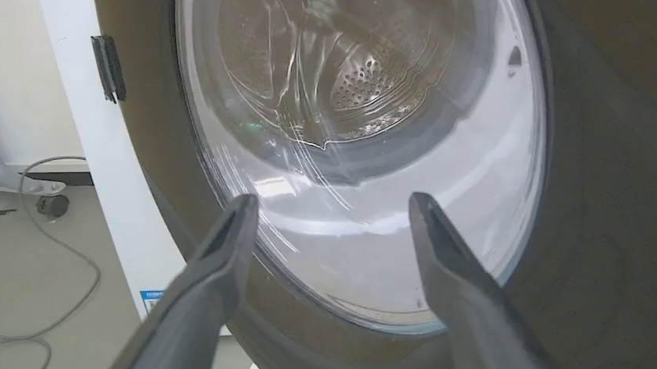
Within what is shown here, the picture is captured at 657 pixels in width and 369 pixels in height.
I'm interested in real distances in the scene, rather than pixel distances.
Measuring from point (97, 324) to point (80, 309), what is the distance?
58 millimetres

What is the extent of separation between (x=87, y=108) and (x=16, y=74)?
68.1 cm

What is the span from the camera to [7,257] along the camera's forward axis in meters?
0.823

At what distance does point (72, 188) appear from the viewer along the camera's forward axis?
1.021m

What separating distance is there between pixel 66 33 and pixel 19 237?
73.9 centimetres

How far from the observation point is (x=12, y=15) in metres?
0.806

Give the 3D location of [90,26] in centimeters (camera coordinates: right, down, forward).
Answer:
(-23.2, -15.4, 36.8)

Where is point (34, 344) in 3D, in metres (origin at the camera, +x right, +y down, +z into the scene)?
(-0.503, 0.274, 0.645)

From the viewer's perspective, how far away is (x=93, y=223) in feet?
3.023

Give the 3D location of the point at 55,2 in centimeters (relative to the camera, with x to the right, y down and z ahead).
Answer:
(-25.9, -17.2, 35.6)

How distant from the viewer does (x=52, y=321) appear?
0.685 metres

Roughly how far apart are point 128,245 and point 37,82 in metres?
0.652

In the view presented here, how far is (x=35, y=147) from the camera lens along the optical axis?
979 millimetres

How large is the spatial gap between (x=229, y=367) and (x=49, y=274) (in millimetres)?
463

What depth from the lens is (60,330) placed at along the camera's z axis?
66.9 centimetres

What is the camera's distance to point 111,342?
2.126 feet

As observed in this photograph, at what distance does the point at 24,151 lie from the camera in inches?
38.70
